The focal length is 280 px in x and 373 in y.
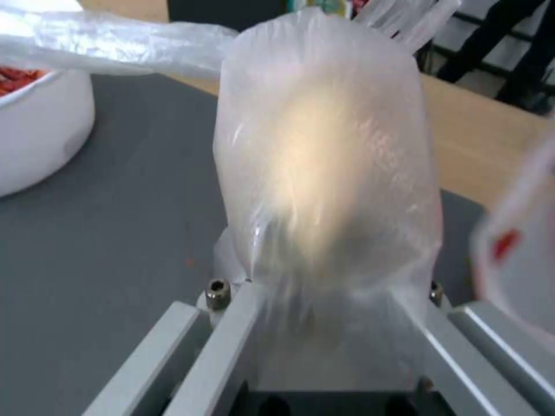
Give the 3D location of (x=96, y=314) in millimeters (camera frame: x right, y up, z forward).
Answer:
(-167, -74, 258)

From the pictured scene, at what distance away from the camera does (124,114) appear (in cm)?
38.7

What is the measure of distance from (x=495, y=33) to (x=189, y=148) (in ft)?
7.053

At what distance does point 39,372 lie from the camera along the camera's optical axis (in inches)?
9.03

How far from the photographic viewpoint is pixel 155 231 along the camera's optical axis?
0.308 m

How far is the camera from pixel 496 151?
491 mm

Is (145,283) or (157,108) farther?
(157,108)

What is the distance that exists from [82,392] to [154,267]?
3.78 inches

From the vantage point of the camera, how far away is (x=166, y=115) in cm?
39.9

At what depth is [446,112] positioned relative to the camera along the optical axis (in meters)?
0.526

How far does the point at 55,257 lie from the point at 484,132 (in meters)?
0.661

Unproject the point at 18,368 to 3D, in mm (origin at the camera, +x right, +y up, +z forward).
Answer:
(-212, -99, 229)

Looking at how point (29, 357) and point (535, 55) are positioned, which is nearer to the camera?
point (29, 357)

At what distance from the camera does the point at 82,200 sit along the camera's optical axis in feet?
1.026

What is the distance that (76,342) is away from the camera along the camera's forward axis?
0.244 metres

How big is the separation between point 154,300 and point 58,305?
83 mm

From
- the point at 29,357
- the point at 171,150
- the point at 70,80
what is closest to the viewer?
the point at 29,357
